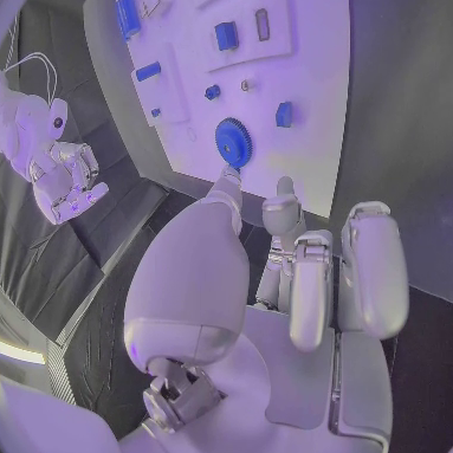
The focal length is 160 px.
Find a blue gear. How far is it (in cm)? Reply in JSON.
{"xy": [234, 143], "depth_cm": 20.4}
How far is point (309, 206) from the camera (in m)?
0.22
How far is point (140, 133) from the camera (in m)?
0.40
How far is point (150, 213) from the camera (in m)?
1.20
